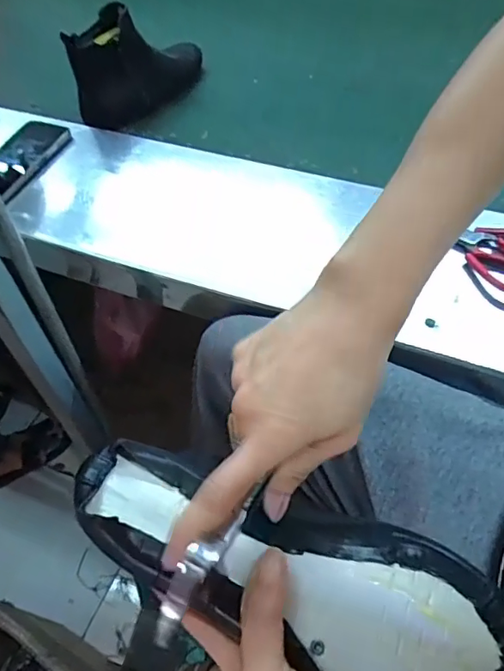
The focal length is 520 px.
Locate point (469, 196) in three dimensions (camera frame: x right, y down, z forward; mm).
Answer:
(113, -73, 269)

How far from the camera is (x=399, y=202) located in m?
0.264

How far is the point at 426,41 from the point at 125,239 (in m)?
0.961

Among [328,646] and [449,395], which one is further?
[449,395]

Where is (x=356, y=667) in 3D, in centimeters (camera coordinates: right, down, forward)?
(5.1, 16.2, 25.2)

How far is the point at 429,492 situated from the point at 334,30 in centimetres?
117.4

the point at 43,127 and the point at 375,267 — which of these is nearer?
the point at 375,267

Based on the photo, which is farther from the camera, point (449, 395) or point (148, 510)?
point (449, 395)

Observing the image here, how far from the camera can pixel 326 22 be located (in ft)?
3.954

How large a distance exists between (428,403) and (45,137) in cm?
65.1

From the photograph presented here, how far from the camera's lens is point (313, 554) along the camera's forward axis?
0.278 meters

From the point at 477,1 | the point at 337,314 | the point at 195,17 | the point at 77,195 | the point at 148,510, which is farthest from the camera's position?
the point at 195,17

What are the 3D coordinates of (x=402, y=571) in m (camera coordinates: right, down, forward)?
(0.080, 0.126, 0.276)

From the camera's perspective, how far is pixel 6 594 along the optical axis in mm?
1153

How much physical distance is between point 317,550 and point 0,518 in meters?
1.154

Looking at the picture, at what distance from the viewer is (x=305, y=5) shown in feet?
3.871

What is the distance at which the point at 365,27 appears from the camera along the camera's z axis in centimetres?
122.2

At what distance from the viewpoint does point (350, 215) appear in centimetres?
64.3

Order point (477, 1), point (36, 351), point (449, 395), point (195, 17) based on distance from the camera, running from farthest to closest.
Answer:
1. point (195, 17)
2. point (477, 1)
3. point (36, 351)
4. point (449, 395)

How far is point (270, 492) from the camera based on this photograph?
0.274 m

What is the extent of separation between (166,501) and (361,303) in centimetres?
15.9

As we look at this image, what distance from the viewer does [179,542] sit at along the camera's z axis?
0.250 metres

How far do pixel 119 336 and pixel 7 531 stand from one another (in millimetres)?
570
